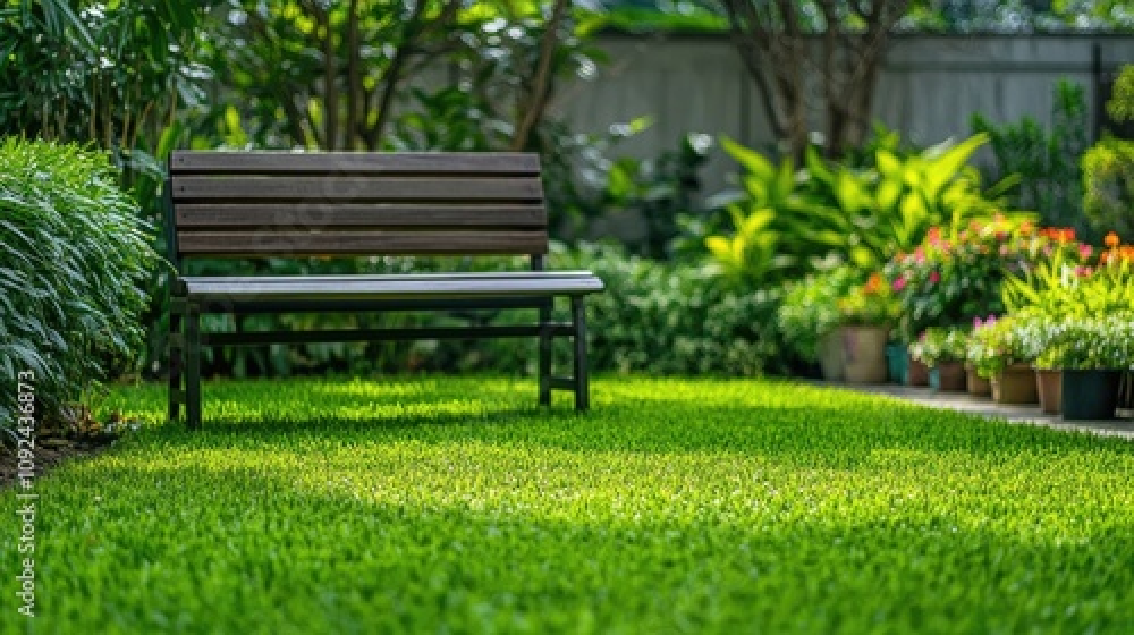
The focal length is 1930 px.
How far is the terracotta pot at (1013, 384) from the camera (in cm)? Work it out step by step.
Opposite edges: (990, 384), (1036, 384)
Actual size ≈ 19.8 cm
Size in pixels = 1036 - 990 = 46 px
Distance from the camera = focal length × actual size / size in pixels = 1930 × 19.8 / 46 = 830.7 cm
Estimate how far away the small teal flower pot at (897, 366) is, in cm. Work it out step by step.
Opposite edges: (897, 343), (897, 383)
Actual size ≈ 19.7 cm
Size in pixels = 383 - 343 = 40 px
Distance from the camera = focal length × actual size / size in pixels = 1930 × 19.7 / 40 = 950.5 cm
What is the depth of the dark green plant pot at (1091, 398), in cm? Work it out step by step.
Opposite edges: (1061, 394), (1118, 394)
Actual size ≈ 22.0 cm
Size in pixels = 1118 - 1061 = 57 px
Distance from the camera = focal length × actual size / size in pixels = 1930 × 22.0 / 57 = 744.9 cm
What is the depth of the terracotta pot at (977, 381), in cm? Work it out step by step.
Opposite edges: (972, 364), (972, 395)
Actual size ≈ 14.0 cm
Size in pixels = 395 - 364 = 31 px
Distance from the camera = focal length × actual size / size in pixels = 1930 × 14.0 / 31 = 871.6 cm
